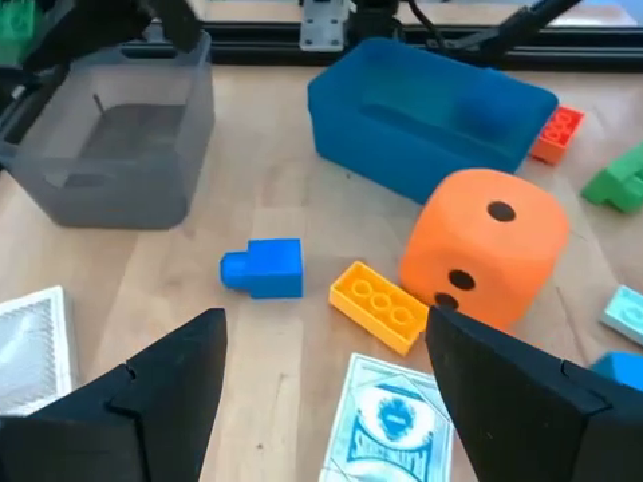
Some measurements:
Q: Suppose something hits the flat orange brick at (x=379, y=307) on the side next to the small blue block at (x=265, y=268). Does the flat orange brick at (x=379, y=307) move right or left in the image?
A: right
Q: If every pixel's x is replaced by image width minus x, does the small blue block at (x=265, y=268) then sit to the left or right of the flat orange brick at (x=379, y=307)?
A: right
